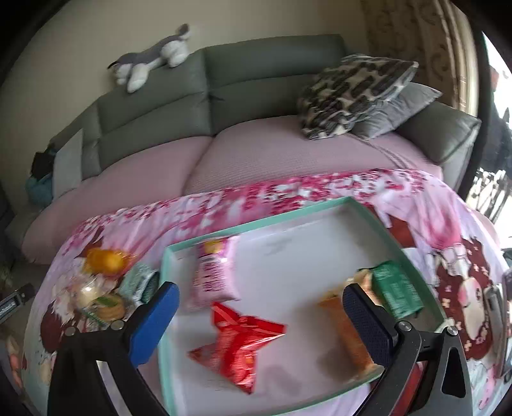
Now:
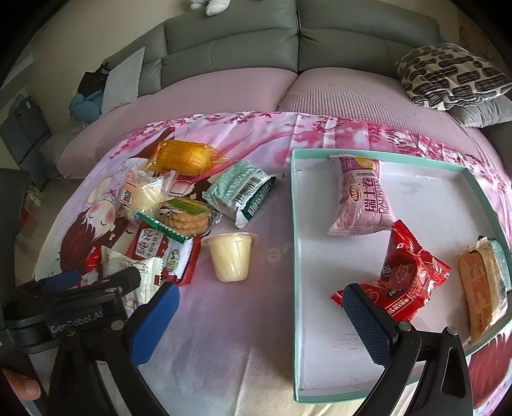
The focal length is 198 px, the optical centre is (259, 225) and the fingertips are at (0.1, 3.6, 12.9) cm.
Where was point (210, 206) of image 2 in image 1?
[123, 298]
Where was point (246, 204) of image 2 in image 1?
[141, 295]
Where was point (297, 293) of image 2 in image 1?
[164, 359]
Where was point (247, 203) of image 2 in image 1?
[142, 294]
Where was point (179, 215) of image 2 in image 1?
[102, 309]
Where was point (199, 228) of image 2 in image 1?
[117, 315]
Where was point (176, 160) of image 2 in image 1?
[100, 264]
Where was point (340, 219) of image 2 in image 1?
[189, 300]
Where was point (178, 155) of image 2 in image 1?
[100, 260]
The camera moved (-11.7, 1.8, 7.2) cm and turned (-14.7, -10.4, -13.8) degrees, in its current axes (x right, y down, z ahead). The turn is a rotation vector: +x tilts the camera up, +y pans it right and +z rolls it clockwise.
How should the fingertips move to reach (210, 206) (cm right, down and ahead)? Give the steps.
Match in image 1: (123, 298)
Lens distortion: too large to triangulate
Depth ≈ 20.4 cm
Right of the camera ≈ -5.2 cm
Down from the camera ≈ -2.1 cm
From the fingertips = (right, down, depth) - fingertips = (-5.2, -2.1, 20.4) - (0.1, 3.6, 12.9) = (-5.3, -5.7, 7.5) cm
Is that point where the fingertips would close? no
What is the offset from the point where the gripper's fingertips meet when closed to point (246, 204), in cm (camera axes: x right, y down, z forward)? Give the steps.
Match in image 1: (141, 295)
Lens distortion: too large to triangulate
Depth ≈ 19.2 cm
Right of the camera = (x - centre x) * depth / focal length = (246 - 259) * 19.2 / 198 = -1.3 cm
Down from the camera = (y - centre y) * depth / focal length = (204 - 225) * 19.2 / 198 = -2.0 cm
From the fingertips = (right, down, depth) - fingertips = (-1.3, -2.0, 19.2) - (0.1, 3.6, 12.9) = (-1.4, -5.6, 6.3) cm
Is that point where the fingertips would close? no
